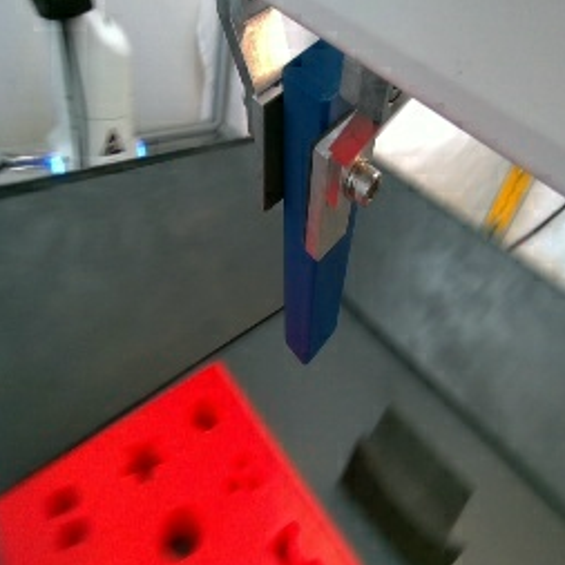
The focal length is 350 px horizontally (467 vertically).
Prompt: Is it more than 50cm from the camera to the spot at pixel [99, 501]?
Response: no

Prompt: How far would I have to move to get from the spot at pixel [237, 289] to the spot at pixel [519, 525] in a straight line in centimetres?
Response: 43.8

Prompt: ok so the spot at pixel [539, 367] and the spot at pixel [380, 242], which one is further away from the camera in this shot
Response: spot at pixel [380, 242]

